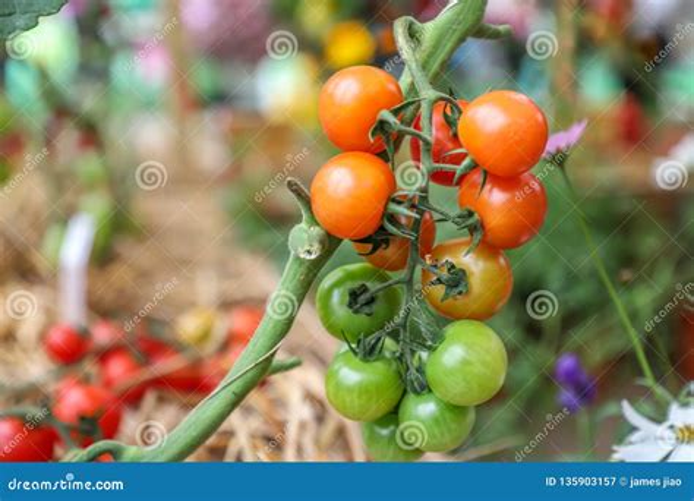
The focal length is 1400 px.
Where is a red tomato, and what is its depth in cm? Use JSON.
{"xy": [505, 207], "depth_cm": 43.7}
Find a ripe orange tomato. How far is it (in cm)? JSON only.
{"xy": [504, 132], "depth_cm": 42.3}
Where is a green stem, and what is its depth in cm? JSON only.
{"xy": [615, 295], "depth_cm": 54.7}
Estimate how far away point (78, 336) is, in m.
0.82
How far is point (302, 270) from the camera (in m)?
0.46
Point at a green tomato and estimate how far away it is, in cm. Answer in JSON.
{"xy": [467, 364], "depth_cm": 44.3}
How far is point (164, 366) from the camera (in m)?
0.81
